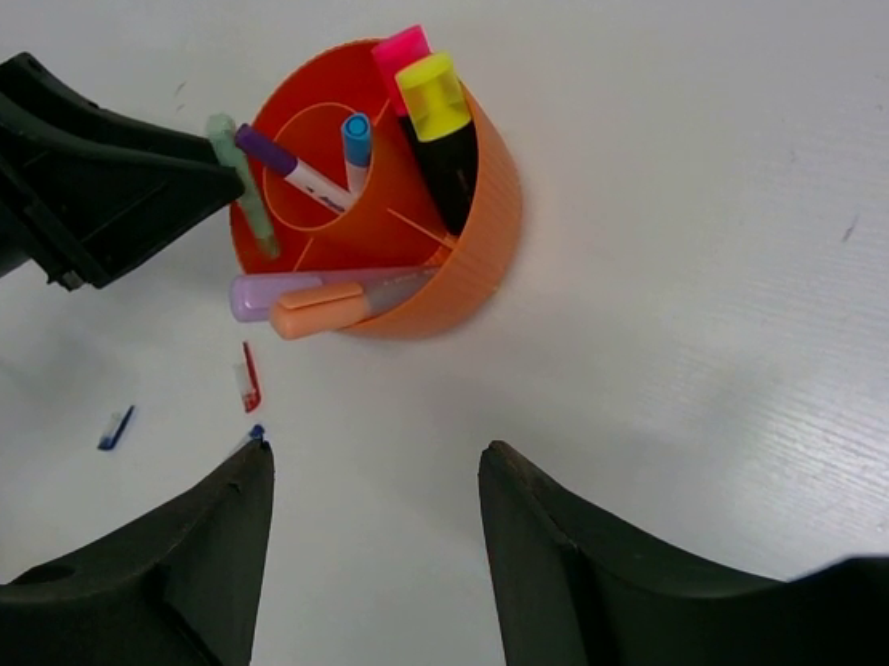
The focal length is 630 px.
Query: Left or right of the claw is the green marker located at (221, 128)? Reply in plain English.
Result: Hmm, left.
Query: How far ahead of the fingertips, along the approach axis, is the green marker located at (221, 128)? Reply in plain English.
Result: Around 19.6 cm forward.
